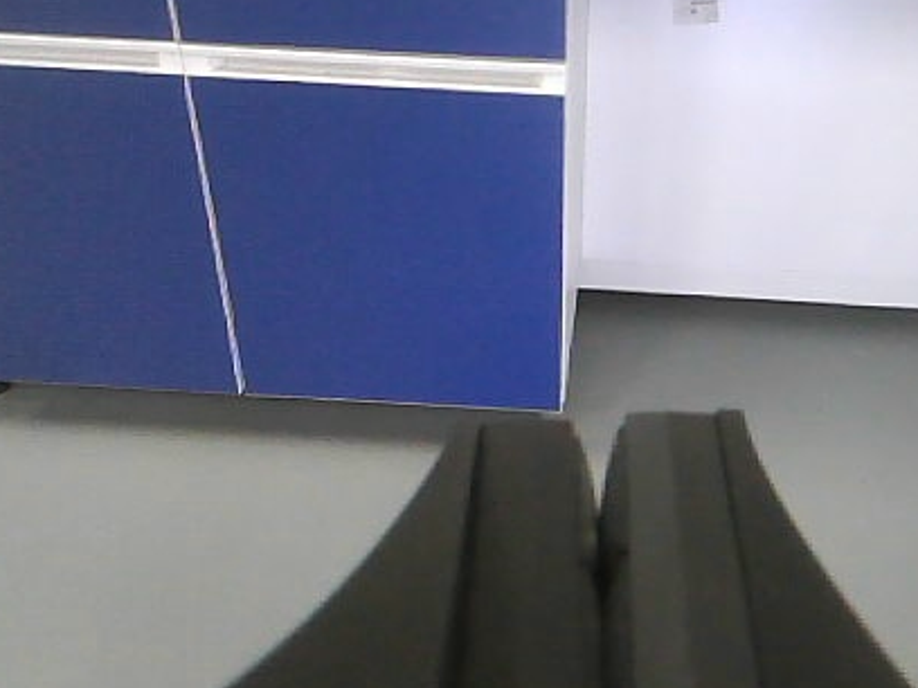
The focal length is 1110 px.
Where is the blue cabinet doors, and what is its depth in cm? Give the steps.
Location: (383, 234)
Endpoints: (217, 237), (561, 252)
Span in the image = sqrt((561 - 217)**2 + (252 - 237)**2) = 344 px
Actual span ~ 38.0 cm
Depth = focal length * actual span / span in the image = 1110 * 38.0 / 344 = 122.6 cm
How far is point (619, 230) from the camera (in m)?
1.594
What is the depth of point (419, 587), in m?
0.083
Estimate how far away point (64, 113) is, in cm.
116.1
